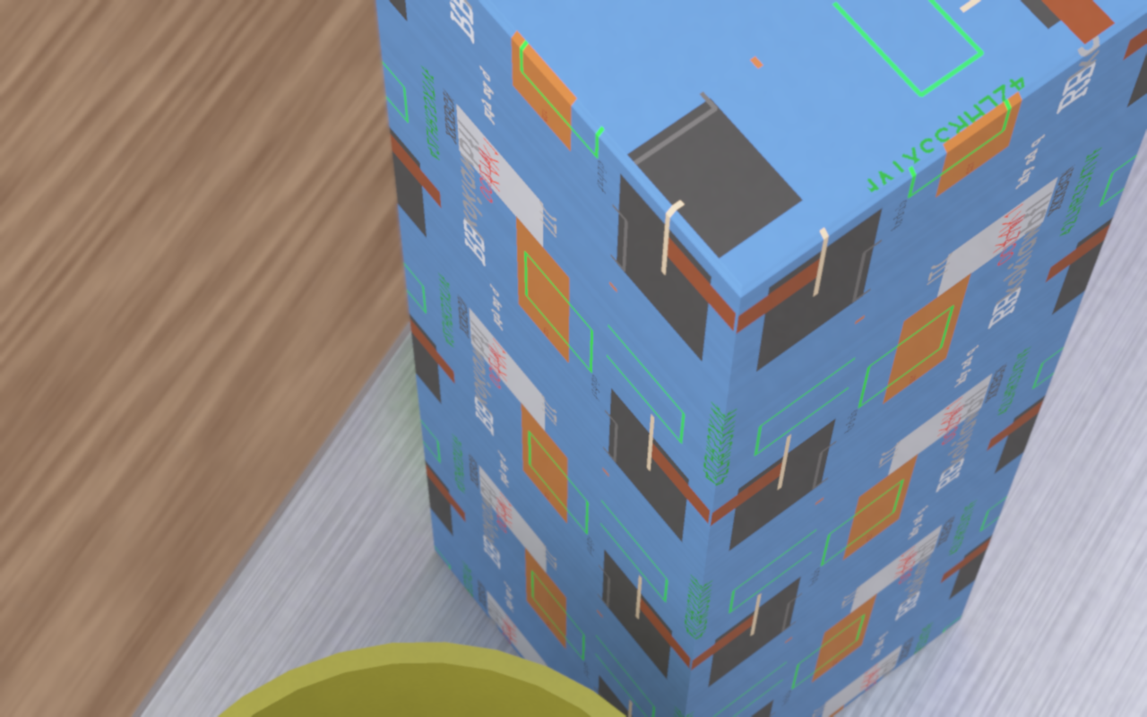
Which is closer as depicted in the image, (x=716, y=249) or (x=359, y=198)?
(x=716, y=249)

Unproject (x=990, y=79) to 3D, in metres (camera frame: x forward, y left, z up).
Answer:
(0.311, -0.045, 0.030)

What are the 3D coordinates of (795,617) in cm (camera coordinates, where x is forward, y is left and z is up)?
(42.7, -3.3, -3.9)

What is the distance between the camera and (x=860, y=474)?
0.388m

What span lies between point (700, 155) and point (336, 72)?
1236 millimetres

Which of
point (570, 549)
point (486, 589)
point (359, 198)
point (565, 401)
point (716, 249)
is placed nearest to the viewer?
point (716, 249)

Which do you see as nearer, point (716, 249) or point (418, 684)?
point (716, 249)

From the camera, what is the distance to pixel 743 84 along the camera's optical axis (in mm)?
310

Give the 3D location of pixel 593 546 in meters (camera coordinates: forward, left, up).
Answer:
(0.416, -0.003, -0.027)

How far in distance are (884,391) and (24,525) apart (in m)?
1.101

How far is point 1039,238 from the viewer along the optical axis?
14.03 inches

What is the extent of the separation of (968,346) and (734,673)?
7.9cm

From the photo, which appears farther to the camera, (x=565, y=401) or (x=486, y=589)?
(x=486, y=589)

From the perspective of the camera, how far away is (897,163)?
0.306 meters

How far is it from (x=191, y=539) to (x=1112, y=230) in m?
0.924

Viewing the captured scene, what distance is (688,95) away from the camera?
31.0 centimetres

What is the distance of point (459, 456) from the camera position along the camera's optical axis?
1.494ft

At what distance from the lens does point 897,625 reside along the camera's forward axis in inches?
18.87

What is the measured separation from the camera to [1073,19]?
1.030 feet

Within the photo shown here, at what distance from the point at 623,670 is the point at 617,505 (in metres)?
0.063

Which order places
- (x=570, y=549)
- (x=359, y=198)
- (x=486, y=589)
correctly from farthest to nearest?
(x=359, y=198), (x=486, y=589), (x=570, y=549)

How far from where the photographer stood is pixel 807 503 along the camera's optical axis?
38.2 cm

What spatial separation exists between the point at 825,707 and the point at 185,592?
3.087 feet
